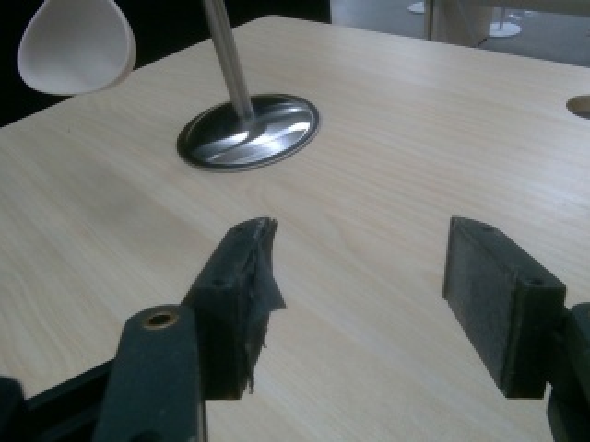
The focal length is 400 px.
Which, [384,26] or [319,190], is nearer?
[319,190]

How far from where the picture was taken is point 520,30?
204.2cm

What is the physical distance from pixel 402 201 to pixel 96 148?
324 mm

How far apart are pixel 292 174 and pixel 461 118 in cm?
17.0

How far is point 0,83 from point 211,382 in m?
0.661

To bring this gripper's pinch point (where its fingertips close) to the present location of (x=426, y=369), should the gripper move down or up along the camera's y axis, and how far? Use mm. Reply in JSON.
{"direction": "down", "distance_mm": 69}

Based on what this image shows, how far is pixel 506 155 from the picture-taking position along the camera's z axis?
31.8cm

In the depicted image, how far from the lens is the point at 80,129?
46.8 cm

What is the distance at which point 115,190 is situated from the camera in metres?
0.369

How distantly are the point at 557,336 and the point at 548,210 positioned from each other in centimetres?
24.3

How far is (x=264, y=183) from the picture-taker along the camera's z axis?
34.2cm

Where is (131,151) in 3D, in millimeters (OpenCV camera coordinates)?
(-164, -70, 415)

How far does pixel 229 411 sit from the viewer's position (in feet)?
0.681

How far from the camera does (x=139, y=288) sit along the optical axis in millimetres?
279

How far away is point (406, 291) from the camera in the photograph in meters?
0.240

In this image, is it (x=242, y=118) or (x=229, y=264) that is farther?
(x=242, y=118)

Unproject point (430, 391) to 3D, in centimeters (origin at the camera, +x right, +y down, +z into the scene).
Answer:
(6.8, 8.6, 19.6)

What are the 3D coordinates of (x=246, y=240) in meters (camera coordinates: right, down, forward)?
(-0.011, 0.004, 0.092)

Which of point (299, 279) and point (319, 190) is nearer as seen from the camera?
point (299, 279)

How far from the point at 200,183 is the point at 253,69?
0.765ft

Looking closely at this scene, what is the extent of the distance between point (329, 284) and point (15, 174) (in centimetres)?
35.2

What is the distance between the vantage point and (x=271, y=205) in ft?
1.050

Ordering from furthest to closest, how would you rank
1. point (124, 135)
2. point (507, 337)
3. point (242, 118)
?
point (124, 135) > point (242, 118) > point (507, 337)

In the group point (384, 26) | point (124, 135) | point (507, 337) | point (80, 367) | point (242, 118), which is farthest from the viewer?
point (384, 26)

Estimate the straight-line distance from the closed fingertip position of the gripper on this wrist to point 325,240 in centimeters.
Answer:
17.2

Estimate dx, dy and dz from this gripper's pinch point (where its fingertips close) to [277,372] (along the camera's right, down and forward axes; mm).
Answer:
(-26, 74, 106)

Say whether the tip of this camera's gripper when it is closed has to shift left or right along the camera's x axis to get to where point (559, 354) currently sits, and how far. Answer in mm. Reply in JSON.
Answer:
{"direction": "right", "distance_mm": 28}
